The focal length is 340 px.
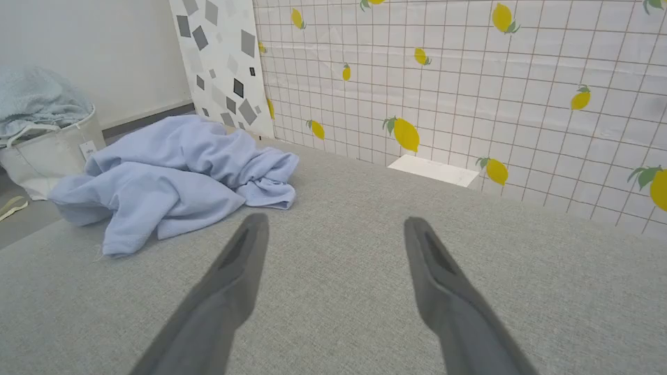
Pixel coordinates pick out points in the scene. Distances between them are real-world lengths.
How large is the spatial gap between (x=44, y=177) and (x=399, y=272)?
1364 millimetres

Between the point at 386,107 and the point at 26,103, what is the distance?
113.2cm

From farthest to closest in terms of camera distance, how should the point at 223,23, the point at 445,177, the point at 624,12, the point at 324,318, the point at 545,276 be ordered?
the point at 223,23, the point at 445,177, the point at 624,12, the point at 545,276, the point at 324,318

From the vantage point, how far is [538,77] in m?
0.682

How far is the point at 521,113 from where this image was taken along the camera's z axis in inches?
28.67

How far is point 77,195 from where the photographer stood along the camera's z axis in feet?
1.000

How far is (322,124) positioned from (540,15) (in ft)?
2.070

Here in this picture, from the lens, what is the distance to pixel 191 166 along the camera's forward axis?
36.5cm

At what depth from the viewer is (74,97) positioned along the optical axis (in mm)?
1196

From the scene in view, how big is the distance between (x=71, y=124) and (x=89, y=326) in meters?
1.183

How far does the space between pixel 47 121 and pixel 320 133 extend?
35.88 inches

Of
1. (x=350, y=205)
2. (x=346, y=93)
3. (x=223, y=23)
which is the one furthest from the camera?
(x=223, y=23)

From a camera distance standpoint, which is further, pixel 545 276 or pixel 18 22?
pixel 18 22

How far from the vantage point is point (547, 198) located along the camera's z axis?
76.0 cm

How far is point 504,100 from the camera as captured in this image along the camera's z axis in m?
0.740

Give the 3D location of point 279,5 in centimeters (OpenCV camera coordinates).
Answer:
(-15.9, -53.4, 100.5)

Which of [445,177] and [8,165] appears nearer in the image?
[445,177]

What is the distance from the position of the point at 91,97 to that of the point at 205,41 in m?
0.701

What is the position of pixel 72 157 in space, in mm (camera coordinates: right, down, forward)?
(-897, -103, 1138)

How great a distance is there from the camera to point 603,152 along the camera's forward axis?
0.664 metres

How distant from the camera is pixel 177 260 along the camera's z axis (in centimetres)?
29.1

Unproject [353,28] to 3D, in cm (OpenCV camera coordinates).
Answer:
(5.3, -40.9, 89.1)

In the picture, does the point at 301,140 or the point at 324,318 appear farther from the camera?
the point at 301,140
